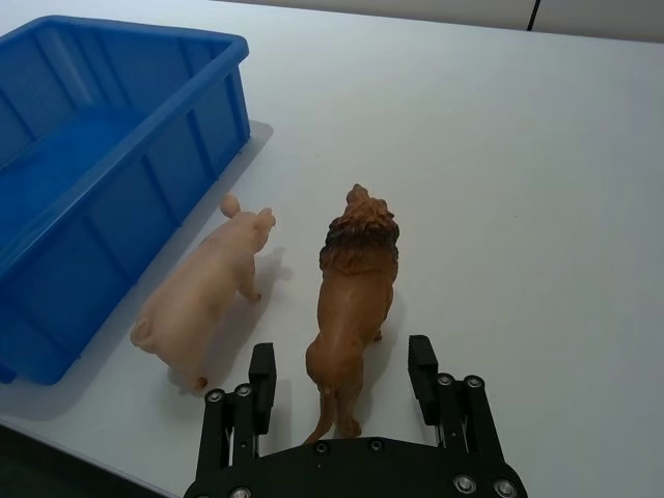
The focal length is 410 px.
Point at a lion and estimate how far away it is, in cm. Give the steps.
Location: (356, 280)
Endpoints: (317, 311), (384, 320)
Span in pixels = √((384 - 317)² + (320 - 311)²) = 68 px
Actual span ≈ 2.8 cm
Depth = focal length · actual span / span in pixels = 410 · 2.8 / 68 = 16.9 cm
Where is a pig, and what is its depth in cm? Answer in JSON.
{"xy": [202, 297], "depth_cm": 17.2}
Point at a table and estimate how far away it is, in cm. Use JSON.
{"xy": [540, 187], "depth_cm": 27.0}
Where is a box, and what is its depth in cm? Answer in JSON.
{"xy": [116, 195], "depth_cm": 19.6}
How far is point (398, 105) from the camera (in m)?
0.34
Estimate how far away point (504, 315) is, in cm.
21.0
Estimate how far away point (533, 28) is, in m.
0.43
